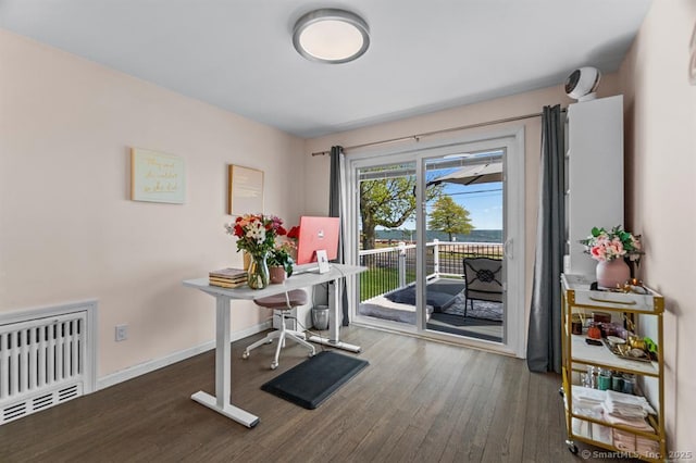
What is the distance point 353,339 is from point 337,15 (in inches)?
113

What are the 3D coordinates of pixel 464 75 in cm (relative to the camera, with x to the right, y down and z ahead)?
(94, -126, 244)

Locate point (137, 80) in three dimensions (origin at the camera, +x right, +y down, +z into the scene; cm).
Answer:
(-171, -122, 246)

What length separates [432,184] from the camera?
10.8 feet

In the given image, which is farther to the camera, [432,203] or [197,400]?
[432,203]

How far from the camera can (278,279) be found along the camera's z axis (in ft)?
7.17

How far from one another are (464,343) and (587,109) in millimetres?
2279

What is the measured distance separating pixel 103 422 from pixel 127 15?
245cm

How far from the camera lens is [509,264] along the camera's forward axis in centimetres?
287

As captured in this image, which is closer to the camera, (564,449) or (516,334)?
(564,449)

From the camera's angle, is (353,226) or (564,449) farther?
(353,226)

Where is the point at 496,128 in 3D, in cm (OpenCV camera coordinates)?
(140, -97, 285)

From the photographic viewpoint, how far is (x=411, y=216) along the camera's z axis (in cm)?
349

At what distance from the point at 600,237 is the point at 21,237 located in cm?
353

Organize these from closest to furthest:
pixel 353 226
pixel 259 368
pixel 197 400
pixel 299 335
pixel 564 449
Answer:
pixel 564 449 → pixel 197 400 → pixel 259 368 → pixel 299 335 → pixel 353 226

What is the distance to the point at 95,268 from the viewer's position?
7.32 feet

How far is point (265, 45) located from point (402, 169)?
197 centimetres

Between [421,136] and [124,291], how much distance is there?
10.1 feet

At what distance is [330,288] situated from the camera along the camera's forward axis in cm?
319

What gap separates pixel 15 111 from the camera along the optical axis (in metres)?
1.90

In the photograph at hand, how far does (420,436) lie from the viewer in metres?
1.77

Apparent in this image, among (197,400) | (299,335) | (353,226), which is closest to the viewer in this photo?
(197,400)

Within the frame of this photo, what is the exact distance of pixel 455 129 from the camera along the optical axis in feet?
10.0
